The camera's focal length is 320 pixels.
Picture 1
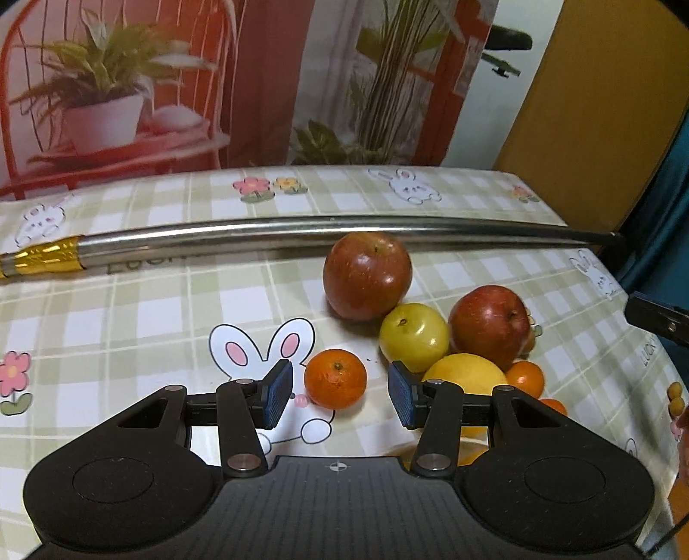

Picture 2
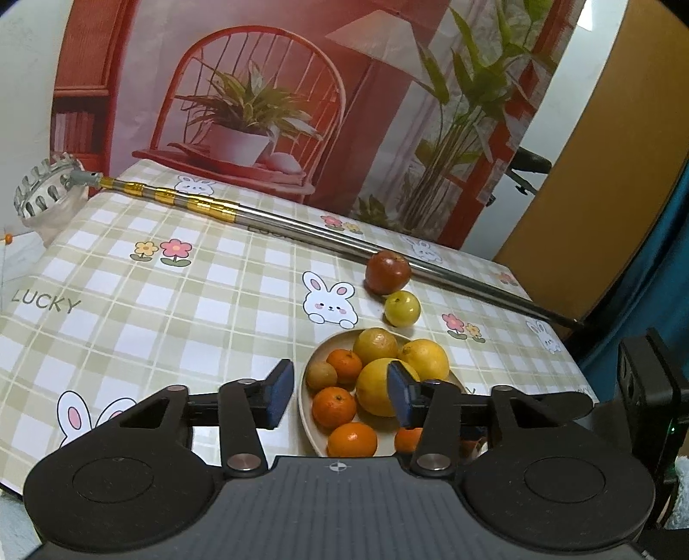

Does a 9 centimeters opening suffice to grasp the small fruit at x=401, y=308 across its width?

yes

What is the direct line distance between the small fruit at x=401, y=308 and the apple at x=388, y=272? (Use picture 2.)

5.8 centimeters

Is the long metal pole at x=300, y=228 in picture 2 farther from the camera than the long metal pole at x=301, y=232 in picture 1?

yes

